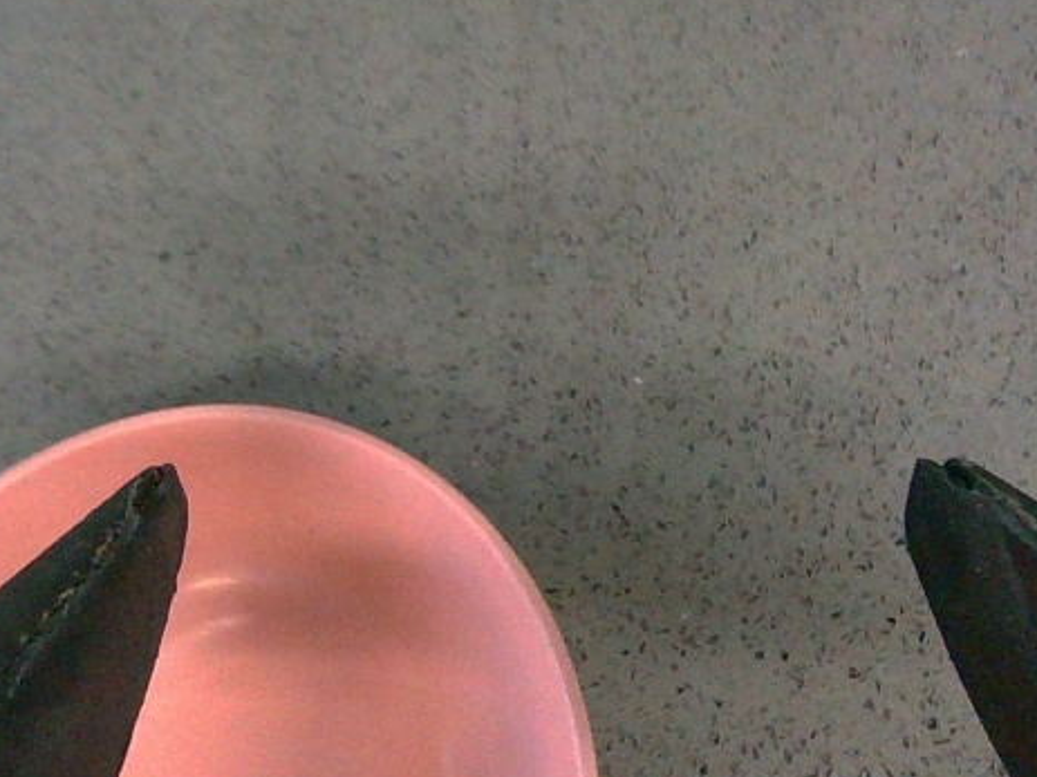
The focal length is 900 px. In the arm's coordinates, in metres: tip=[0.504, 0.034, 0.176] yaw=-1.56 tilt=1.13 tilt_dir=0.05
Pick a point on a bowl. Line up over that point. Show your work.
Bowl: pixel (363, 654)
Spot straight below the gripper: (515, 625)
Gap right in the image ≈ -0.034 m
Gap up in the image ≈ 0.006 m, ignoring height (the point only appears below the landing spot because of the viewpoint)
Image right, in the arm's axes = (cos(yaw), sin(yaw)) = (cos(-1.56), sin(-1.56)) = (0.011, -1.000)
Image up, in the arm's axes = (-sin(yaw), cos(yaw)) = (1.000, 0.011)
Move = gap right * image right + gap up * image up = -0.034 * (0.011, -1.000) + 0.006 * (1.000, 0.011) = (0.006, 0.034) m
Goal = tip + move = (0.504, 0.034) + (0.006, 0.034) = (0.510, 0.068) m
Distance to move = sqrt(0.006^2 + 0.034^2) = 0.035 m
Already lined up (within 0.02 m)? 0.035 >= 0.02, so no
